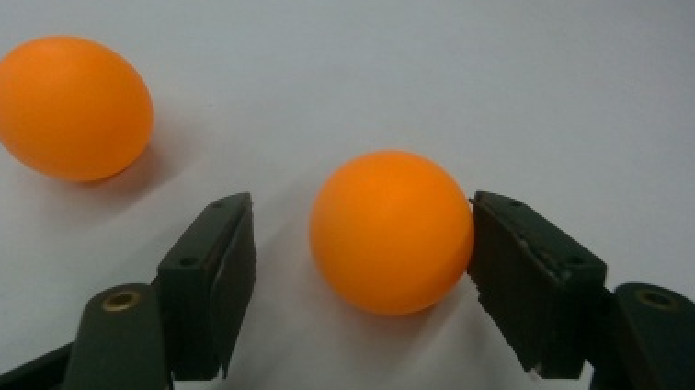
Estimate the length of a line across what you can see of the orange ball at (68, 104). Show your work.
Real size ≈ 3.8 cm
Opposite edges: (68, 37), (68, 179)
Size in pixels = 179 - 37 = 142 px
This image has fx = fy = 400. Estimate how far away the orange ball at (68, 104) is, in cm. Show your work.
Distance = focal length · real size / size in pixels = 400 · 3.8 / 142 = 10.7 cm
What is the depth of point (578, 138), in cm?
15.4
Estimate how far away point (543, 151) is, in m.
0.148
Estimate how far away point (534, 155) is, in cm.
14.7
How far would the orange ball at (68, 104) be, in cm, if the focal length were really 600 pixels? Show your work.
Distance = focal length · real size / size in pixels = 600 · 3.8 / 142 = 16.1 cm
